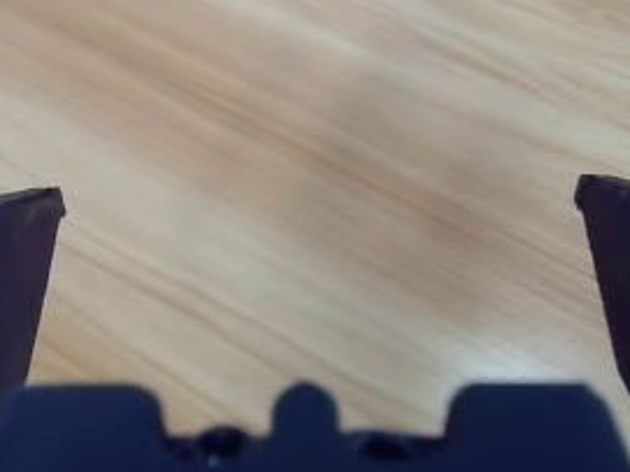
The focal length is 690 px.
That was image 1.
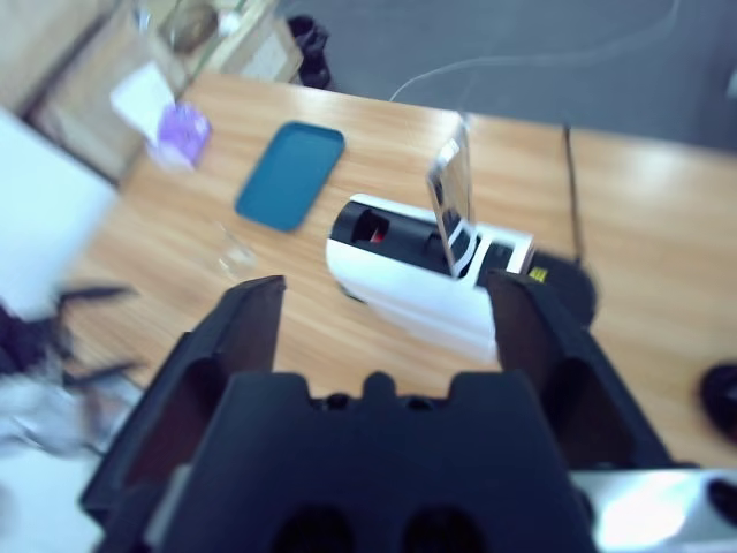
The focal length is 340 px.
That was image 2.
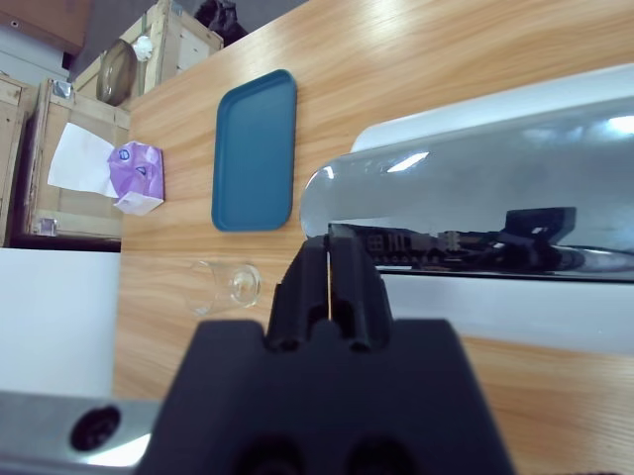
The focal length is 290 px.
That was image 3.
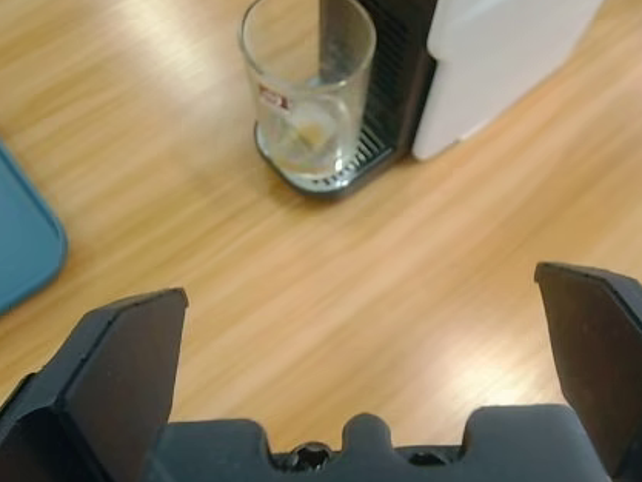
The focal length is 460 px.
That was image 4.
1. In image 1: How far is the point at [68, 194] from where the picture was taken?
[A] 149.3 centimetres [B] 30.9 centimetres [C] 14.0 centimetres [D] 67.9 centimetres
B
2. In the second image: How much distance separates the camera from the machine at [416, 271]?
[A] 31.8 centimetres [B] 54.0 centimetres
A
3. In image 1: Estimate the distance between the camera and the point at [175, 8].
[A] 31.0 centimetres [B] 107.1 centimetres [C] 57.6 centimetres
A
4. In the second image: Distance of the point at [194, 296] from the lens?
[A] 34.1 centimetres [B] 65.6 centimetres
B
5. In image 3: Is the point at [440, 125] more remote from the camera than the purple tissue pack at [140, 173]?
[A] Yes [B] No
B
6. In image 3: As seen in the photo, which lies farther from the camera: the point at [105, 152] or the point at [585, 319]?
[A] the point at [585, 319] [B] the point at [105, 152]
B
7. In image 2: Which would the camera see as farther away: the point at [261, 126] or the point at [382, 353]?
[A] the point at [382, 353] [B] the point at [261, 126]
B
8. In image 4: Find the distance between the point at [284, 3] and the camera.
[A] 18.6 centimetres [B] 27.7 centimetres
B
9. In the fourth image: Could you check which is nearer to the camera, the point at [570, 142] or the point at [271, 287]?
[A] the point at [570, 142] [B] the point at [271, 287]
B
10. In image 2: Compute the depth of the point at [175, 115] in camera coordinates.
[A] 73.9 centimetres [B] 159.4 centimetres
A
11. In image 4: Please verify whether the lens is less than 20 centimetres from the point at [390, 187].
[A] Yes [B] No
B
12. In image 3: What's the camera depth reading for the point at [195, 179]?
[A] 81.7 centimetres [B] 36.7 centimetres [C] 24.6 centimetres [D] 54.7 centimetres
D
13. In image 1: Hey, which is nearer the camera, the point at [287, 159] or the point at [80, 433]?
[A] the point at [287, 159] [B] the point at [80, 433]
B
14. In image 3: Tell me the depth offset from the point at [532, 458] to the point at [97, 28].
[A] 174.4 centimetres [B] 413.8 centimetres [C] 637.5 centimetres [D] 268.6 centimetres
D
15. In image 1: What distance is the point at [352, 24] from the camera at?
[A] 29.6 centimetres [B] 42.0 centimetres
A
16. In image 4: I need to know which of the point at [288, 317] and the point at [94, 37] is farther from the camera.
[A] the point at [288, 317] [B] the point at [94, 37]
B
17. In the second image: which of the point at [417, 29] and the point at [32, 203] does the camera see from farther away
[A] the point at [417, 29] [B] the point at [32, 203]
A
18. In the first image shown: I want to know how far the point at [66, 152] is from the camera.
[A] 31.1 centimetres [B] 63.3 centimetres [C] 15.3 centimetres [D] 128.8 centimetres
A
